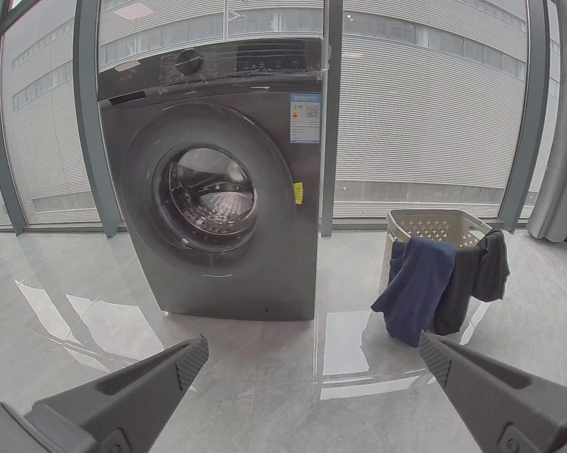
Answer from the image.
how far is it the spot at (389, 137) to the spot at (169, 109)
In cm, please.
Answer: approximately 116.6 cm
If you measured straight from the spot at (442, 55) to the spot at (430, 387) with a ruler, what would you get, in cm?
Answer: approximately 162.4 cm
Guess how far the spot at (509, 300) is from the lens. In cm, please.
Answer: approximately 69.6 cm
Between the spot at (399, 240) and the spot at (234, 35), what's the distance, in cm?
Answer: approximately 125.4 cm
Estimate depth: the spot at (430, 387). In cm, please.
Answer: approximately 48.1 cm
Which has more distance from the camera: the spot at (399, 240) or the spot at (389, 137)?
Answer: the spot at (389, 137)
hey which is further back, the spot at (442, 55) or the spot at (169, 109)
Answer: the spot at (442, 55)
